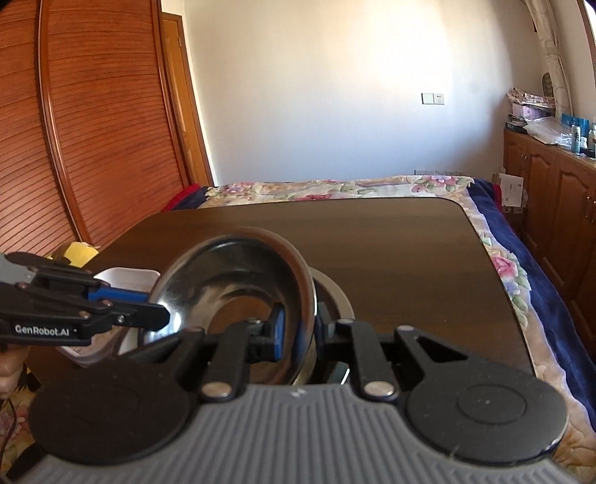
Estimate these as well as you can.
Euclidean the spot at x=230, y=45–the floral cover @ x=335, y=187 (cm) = 160
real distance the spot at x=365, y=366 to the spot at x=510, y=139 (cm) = 216
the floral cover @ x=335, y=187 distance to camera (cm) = 132
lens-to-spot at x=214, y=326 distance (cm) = 18
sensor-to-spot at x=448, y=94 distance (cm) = 154
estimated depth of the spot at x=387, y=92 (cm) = 168
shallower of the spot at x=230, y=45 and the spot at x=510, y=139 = spot at x=510, y=139
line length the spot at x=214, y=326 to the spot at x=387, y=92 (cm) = 201
